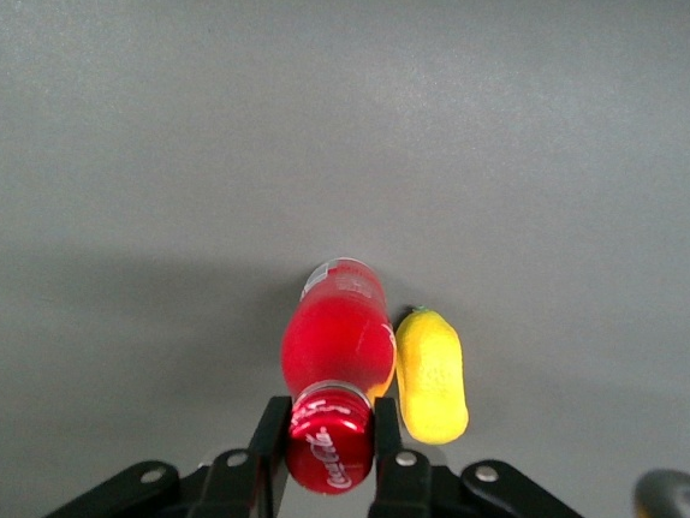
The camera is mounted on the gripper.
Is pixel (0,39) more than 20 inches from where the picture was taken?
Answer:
No
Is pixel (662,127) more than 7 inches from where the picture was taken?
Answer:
Yes
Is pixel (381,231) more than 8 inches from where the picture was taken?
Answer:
Yes
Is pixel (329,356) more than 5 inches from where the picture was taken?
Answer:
Yes
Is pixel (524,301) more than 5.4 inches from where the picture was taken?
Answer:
Yes
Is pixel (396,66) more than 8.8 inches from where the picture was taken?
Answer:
Yes
